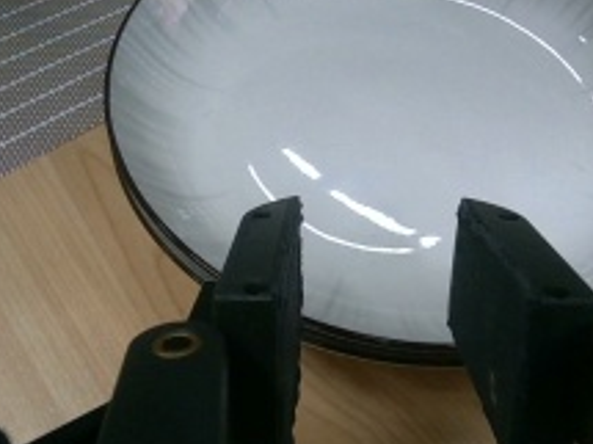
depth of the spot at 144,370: 2.6 inches
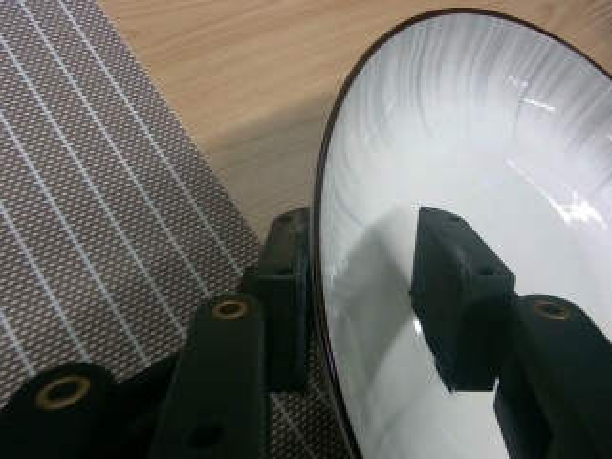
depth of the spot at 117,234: 5.4 inches
